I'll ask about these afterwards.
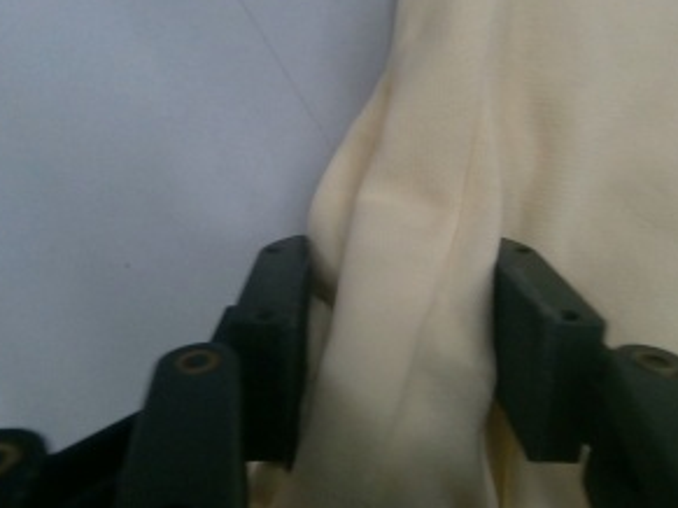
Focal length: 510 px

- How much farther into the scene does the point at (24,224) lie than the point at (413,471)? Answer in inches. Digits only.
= 1.9
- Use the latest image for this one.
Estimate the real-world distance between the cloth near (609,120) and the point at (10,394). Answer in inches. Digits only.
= 5.7
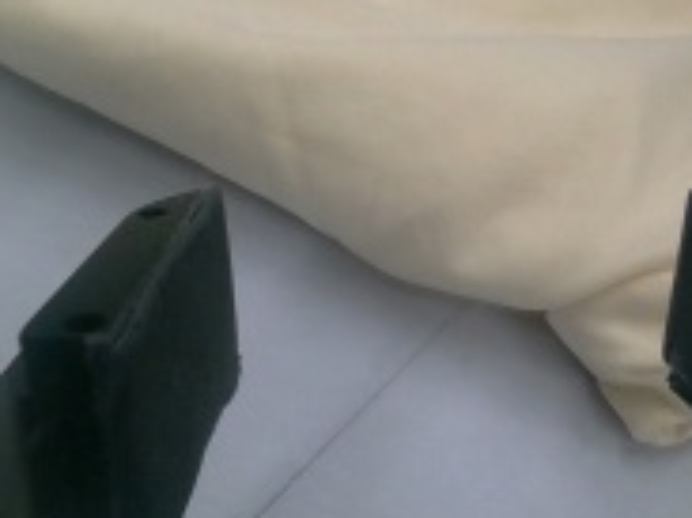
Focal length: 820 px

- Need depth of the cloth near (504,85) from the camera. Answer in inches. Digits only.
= 6.7
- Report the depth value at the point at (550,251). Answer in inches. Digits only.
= 6.5
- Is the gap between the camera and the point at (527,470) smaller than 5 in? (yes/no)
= no
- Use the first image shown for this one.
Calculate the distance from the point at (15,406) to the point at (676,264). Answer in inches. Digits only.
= 5.7
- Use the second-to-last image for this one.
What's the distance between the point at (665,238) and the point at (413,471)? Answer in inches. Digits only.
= 2.6
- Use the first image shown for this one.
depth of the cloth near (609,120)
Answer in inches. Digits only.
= 4.0
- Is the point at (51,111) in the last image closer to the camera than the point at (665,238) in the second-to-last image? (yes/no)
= no
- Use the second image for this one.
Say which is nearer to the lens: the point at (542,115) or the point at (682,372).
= point at (682,372)
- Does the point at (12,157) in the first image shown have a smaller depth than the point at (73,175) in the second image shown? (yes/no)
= yes
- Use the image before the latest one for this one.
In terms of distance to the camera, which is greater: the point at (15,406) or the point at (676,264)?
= point at (15,406)
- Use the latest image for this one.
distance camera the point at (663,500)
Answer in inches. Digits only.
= 6.5
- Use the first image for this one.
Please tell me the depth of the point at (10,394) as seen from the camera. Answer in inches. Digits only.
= 4.6
